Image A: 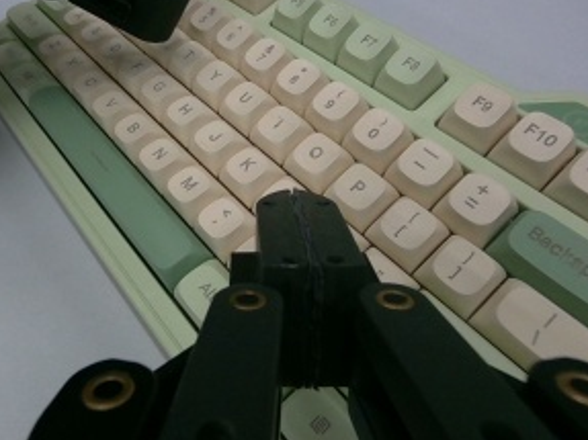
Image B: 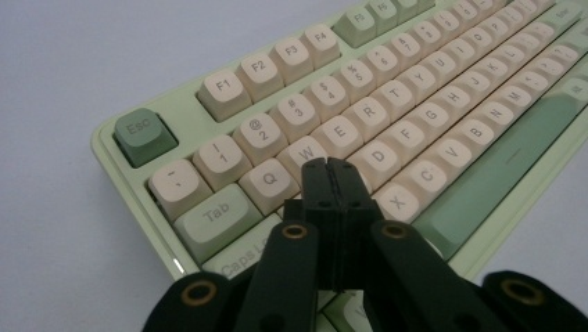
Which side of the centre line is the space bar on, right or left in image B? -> right
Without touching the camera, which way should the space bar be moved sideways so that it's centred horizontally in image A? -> right
